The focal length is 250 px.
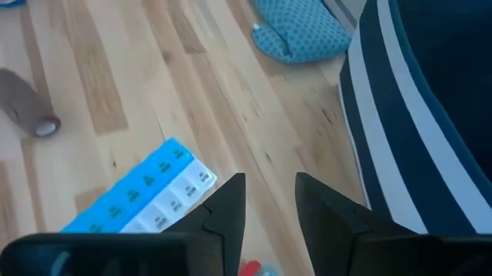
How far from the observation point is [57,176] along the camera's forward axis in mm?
328

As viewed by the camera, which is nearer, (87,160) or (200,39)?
(87,160)

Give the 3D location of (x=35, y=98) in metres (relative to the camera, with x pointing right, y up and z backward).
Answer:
(-0.288, 0.057, -0.335)

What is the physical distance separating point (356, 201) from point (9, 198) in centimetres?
50.4

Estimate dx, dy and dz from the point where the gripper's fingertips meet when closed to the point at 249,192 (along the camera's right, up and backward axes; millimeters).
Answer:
(-5, -65, -280)

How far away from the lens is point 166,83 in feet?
1.409

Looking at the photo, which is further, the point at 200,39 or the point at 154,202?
the point at 200,39

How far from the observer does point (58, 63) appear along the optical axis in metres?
0.393

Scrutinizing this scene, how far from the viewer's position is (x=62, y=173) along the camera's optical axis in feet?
1.088

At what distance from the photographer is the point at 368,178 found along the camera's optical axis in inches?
15.66

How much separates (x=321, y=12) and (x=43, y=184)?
0.586 m

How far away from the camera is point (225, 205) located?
2.84 inches

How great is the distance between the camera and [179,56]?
0.458 metres

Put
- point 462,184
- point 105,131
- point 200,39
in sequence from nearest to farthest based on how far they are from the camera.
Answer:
1. point 462,184
2. point 105,131
3. point 200,39

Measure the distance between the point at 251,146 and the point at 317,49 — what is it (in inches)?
9.63

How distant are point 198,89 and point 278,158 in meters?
0.185

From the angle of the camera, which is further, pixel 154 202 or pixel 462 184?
pixel 154 202

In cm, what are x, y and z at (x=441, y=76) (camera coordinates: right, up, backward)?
(39.4, 12.9, -49.8)

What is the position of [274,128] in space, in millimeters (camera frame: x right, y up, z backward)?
(49, 20, -448)

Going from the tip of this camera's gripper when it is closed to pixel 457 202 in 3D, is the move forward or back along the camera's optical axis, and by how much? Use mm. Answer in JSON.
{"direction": "forward", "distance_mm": 113}

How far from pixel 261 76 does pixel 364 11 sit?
203 mm

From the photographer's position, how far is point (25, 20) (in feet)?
1.341

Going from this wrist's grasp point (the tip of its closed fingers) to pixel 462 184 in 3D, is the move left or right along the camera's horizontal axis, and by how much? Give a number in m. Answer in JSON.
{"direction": "right", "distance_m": 0.176}

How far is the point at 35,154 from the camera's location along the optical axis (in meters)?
0.332

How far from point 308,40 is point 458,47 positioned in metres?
0.267

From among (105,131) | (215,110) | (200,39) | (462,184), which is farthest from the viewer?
(200,39)

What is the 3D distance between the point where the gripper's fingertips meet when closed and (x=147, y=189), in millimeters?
258
